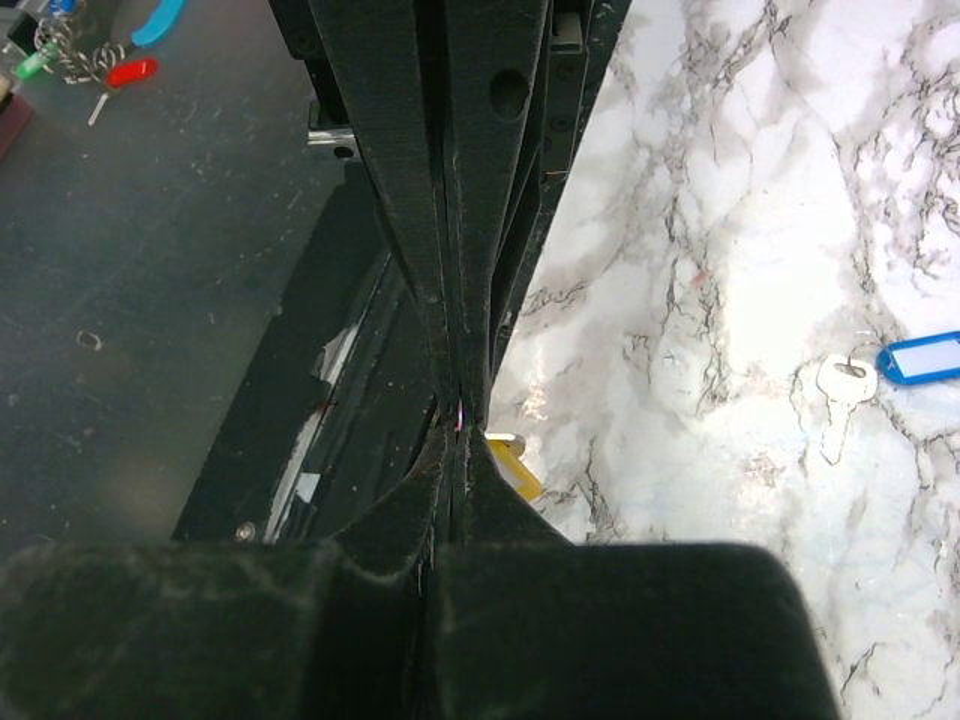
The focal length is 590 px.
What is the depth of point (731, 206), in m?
0.331
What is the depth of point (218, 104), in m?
0.465
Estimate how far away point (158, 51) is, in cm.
50.9
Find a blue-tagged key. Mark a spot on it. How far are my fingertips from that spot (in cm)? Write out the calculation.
Where the fingertips would meet: at (459, 441), depth: about 14.9 cm
Blue-tagged key: at (918, 359), depth: about 27.5 cm
Ahead = object depth - fingertip depth = 27.5 - 14.9 = 12.6 cm
Right of the fingertips: about 21.2 cm
Down from the fingertips: about -2.2 cm
Straight-line distance = sqrt(ahead^2 + right^2 + down^2) = sqrt(12.6^2 + 21.2^2 + (-2.2)^2) = 24.8 cm
